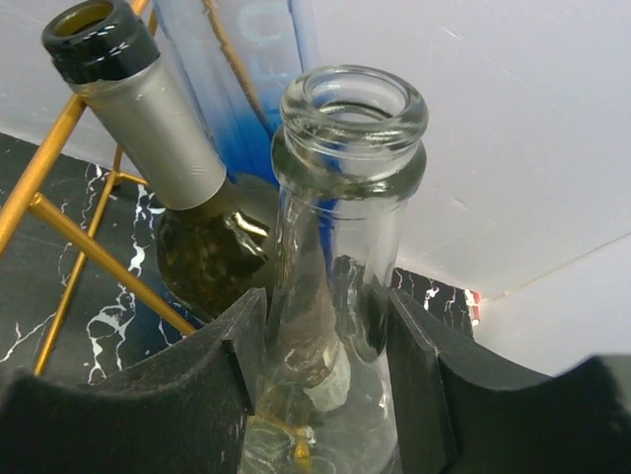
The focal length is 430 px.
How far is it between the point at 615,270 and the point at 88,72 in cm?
48.3

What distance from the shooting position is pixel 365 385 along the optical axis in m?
0.141

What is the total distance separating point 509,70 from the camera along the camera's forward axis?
0.985 feet

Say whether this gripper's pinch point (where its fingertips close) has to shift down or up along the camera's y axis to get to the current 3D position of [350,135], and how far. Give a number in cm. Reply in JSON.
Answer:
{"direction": "up", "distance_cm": 4.4}

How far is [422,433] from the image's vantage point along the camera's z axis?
8.5 cm

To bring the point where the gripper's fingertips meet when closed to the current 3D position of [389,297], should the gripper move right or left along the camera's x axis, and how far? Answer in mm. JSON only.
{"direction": "right", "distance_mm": 19}

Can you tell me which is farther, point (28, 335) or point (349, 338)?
point (28, 335)

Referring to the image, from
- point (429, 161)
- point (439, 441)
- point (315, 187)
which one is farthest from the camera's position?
point (429, 161)

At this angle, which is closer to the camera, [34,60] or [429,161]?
[34,60]

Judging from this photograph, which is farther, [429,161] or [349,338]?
[429,161]

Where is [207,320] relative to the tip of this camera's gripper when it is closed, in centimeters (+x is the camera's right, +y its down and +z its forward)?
(-5.4, 1.8, 5.0)

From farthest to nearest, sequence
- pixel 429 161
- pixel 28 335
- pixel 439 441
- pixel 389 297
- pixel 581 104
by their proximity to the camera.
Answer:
pixel 429 161
pixel 581 104
pixel 28 335
pixel 389 297
pixel 439 441

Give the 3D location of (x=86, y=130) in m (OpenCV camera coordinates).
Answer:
(-0.181, -0.084, 0.343)

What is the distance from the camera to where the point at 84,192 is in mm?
347

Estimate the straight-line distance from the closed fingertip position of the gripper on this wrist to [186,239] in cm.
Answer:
6.6

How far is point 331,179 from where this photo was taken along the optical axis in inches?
4.01

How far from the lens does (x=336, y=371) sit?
0.138m

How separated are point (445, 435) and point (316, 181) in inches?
2.40

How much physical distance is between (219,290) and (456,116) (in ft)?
0.807

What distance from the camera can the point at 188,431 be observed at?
0.232 feet

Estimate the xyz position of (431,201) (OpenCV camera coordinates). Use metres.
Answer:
(0.116, -0.035, 0.422)

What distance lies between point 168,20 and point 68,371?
0.226 m

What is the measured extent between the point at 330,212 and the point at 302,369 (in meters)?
0.059

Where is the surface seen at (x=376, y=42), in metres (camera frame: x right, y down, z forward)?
(0.042, -0.133, 0.292)

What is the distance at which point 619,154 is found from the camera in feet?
1.132

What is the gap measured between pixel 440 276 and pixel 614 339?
0.188 meters

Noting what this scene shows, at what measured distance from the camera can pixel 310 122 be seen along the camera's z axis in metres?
0.101
